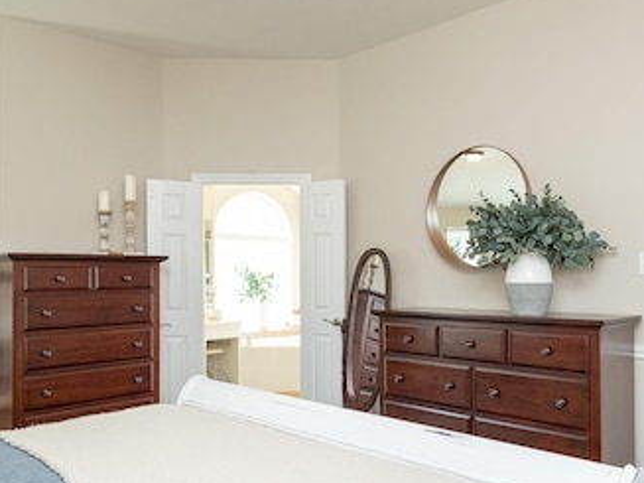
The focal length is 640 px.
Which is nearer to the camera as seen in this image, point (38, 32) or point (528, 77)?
point (528, 77)

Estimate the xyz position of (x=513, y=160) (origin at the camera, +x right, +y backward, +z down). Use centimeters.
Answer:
(111, -357, -46)

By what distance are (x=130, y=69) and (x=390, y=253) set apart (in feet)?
7.21

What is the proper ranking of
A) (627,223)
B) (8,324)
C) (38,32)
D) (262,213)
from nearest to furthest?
(627,223)
(8,324)
(38,32)
(262,213)

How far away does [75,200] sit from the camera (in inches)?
172

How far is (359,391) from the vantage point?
4.22 meters

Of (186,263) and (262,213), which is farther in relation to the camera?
(262,213)

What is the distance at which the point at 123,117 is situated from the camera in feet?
15.1

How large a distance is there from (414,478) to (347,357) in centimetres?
288

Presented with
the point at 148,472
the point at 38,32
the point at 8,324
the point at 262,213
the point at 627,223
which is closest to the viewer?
the point at 148,472

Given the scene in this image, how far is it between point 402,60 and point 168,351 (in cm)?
256

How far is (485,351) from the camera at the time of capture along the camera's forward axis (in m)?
2.95

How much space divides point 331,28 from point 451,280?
1789 mm

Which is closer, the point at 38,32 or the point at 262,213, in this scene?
the point at 38,32

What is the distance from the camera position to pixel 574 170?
10.8 ft

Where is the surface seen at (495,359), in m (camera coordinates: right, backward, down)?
(0.83, -2.91, 0.56)

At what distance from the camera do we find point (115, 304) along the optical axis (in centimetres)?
383

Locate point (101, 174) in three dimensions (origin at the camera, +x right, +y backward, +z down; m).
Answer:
(-1.43, -4.49, -0.44)

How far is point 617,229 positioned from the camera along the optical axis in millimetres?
3078

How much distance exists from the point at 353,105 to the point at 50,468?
3441 mm

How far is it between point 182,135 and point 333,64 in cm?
121

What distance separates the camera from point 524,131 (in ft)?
11.6

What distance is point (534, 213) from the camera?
307 cm
